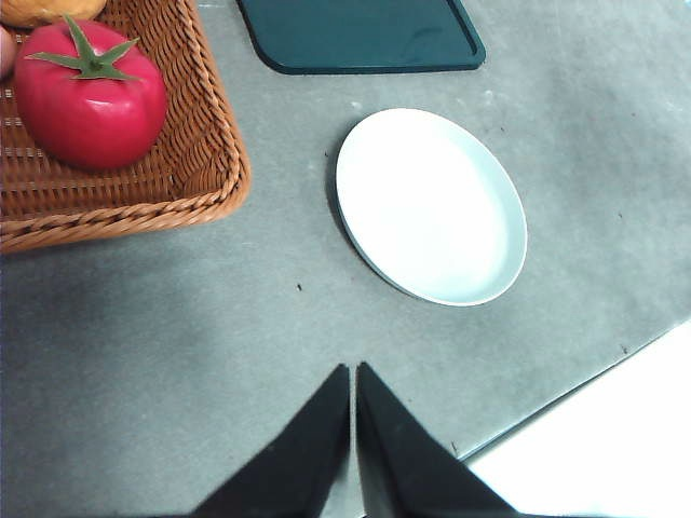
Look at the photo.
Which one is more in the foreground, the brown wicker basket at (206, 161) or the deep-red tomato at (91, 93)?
deep-red tomato
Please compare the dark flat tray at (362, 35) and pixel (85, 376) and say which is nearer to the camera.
pixel (85, 376)
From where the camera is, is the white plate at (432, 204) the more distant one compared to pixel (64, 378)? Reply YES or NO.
YES.
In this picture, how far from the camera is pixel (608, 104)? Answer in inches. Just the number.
25.1
